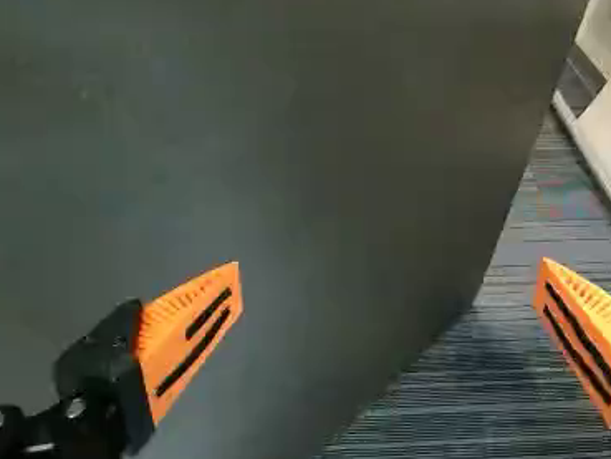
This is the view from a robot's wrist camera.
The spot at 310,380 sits 0.65 metres from the camera.
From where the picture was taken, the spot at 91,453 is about 0.11 metres away.
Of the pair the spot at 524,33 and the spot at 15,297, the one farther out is the spot at 524,33.
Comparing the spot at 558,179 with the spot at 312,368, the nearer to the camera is the spot at 312,368.
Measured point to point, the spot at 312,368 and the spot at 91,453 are 0.55 metres apart.
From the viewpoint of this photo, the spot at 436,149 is 0.46 metres away.
